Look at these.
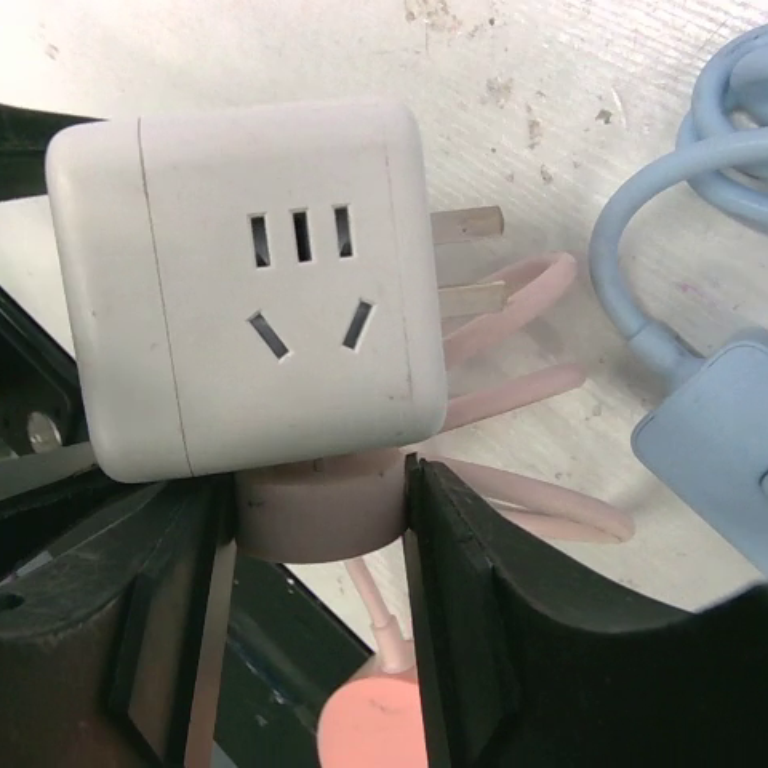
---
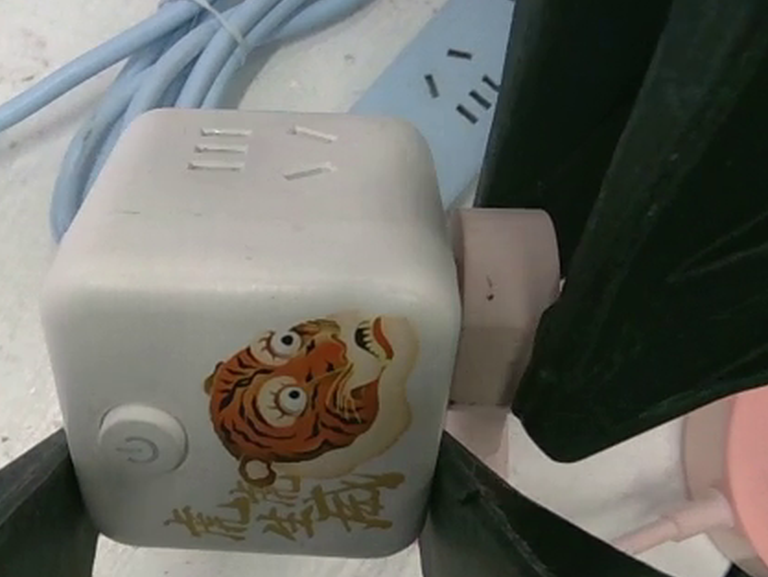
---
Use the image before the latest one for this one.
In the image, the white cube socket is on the left.
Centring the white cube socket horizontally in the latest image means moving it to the right.
